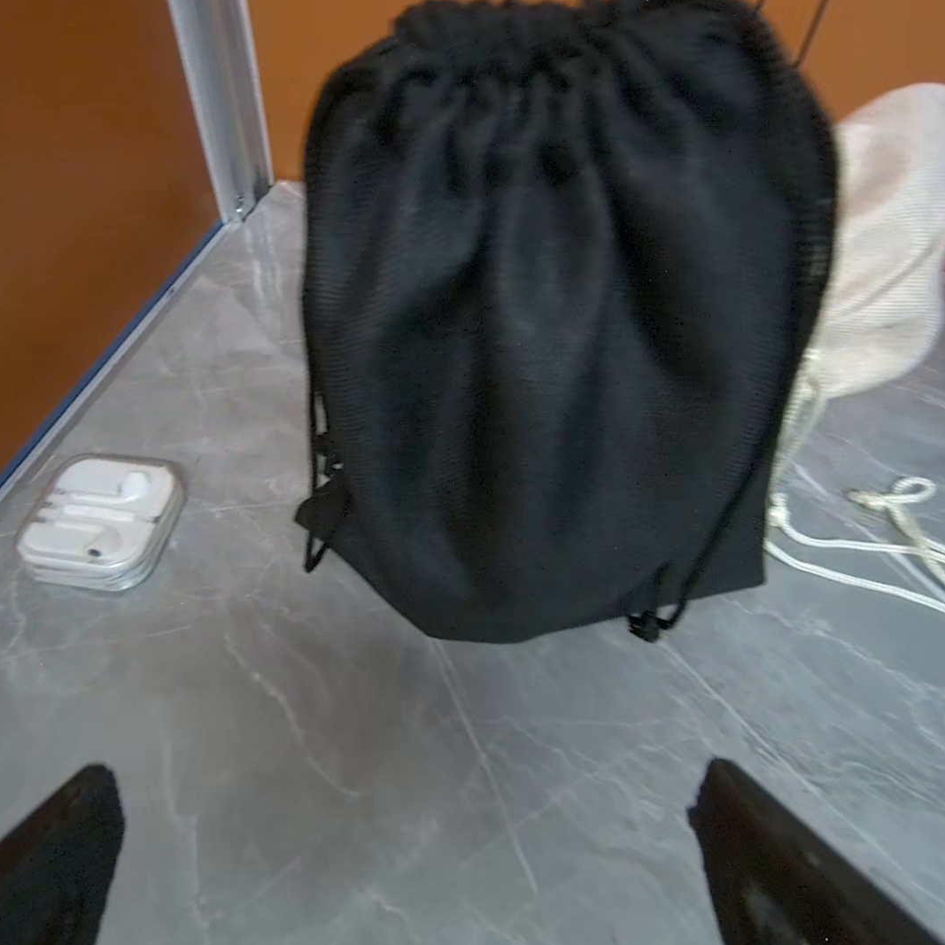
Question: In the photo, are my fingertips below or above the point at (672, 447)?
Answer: Below

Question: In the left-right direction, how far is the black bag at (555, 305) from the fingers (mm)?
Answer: 30 mm to the right

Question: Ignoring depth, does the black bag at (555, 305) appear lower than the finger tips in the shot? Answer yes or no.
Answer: No

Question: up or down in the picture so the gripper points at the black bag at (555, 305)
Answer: Up

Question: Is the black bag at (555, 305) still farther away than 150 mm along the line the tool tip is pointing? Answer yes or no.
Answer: No

